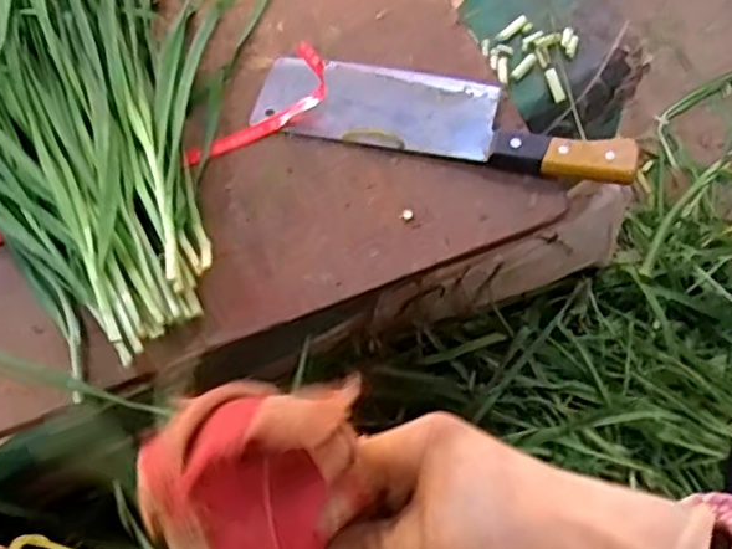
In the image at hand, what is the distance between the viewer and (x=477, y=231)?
1.601ft

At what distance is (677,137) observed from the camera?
3.164ft

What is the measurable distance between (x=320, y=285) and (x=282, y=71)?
17.9 cm

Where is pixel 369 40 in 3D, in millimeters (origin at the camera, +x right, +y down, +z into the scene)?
(3, -180, 573)

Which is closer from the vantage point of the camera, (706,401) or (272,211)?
(272,211)

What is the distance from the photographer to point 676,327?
791 millimetres

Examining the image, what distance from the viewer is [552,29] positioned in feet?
1.889

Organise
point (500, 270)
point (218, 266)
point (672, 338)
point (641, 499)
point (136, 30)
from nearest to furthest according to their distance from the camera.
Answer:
point (641, 499), point (218, 266), point (136, 30), point (500, 270), point (672, 338)

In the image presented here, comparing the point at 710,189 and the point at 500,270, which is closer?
the point at 500,270

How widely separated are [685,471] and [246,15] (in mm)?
572

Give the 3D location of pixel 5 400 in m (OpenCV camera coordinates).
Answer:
(-0.218, 0.076, 0.467)

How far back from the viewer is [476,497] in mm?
292

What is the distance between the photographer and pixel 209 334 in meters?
0.472

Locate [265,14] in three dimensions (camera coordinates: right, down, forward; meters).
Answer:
(-0.079, -0.205, 0.591)

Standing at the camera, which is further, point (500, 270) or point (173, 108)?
point (500, 270)

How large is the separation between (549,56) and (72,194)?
1.167ft

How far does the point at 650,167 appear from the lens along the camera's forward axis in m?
0.933

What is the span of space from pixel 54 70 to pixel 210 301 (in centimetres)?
20.9

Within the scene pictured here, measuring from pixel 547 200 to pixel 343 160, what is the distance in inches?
5.60

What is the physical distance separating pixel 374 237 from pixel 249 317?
0.096 metres

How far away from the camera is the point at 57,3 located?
579 mm

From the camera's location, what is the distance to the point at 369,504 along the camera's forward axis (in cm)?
31.0

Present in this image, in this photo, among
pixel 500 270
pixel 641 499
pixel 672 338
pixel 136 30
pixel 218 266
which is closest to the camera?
pixel 641 499
